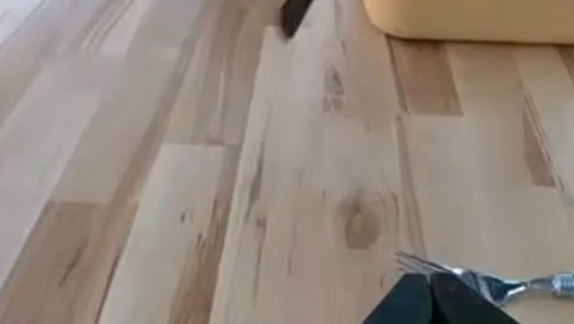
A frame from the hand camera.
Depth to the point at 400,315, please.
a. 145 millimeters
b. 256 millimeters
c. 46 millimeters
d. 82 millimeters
d.
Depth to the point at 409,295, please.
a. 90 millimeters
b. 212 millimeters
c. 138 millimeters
a.
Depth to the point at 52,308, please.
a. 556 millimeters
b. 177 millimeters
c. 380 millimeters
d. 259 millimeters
d.
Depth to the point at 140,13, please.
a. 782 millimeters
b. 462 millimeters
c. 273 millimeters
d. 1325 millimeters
b.
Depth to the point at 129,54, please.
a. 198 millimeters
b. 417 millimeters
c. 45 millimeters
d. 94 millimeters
b.
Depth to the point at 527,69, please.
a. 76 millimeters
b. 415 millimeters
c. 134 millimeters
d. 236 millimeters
b.
